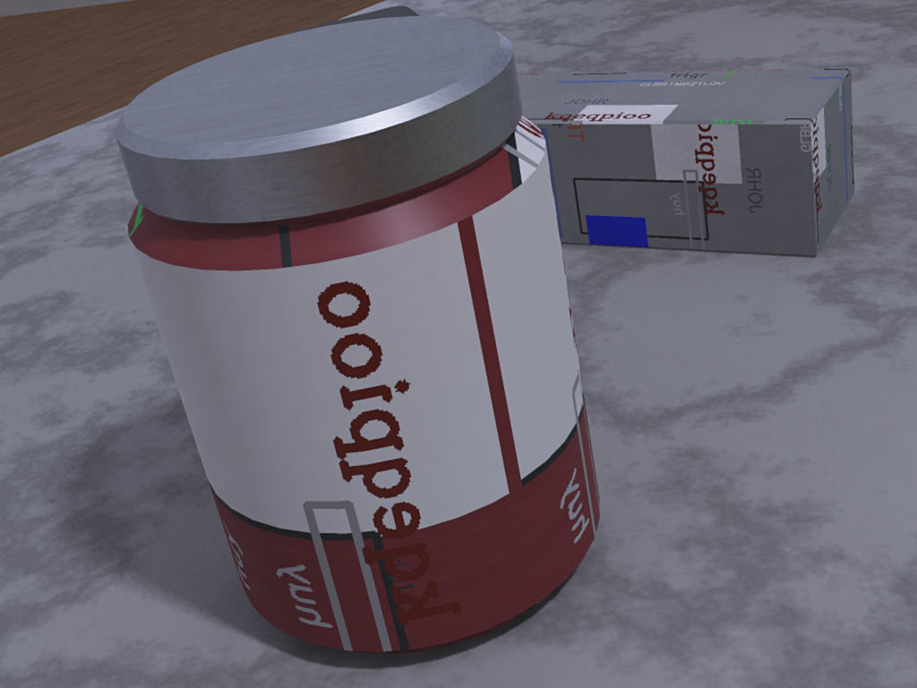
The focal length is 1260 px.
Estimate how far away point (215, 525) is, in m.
0.296
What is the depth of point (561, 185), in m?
0.392
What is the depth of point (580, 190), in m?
0.389
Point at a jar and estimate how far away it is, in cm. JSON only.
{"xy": [369, 326], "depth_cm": 20.6}
